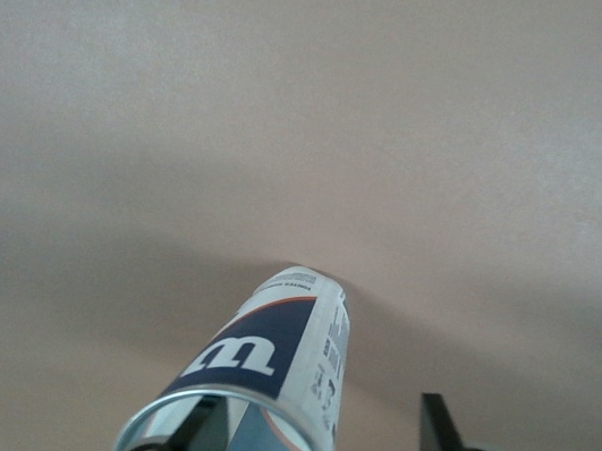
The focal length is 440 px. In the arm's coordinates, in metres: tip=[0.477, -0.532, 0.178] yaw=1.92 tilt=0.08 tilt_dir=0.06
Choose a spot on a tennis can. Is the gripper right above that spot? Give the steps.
Tennis can: at (286, 351)
Spot straight below the gripper: (324, 427)
Offset right in the image ≈ -0.016 m
Offset up in the image ≈ 0.022 m
Image right, in the arm's axes = (cos(yaw), sin(yaw)) = (cos(1.92), sin(1.92)) = (-0.342, 0.940)
Image up, in the arm's axes = (-sin(yaw), cos(yaw)) = (-0.940, -0.342)
Move = offset right × image right + offset up × image up = -0.016 × (-0.342, 0.940) + 0.022 × (-0.940, -0.342) = (-0.015, -0.023) m
Goal = tip + move = (0.477, -0.532) + (-0.015, -0.023) = (0.462, -0.555) m
Distance to move = √((-0.015)² + (-0.023)²) = 0.027 m
Lined up (within 0.02 m)? 0.027 ≥ 0.02, so no
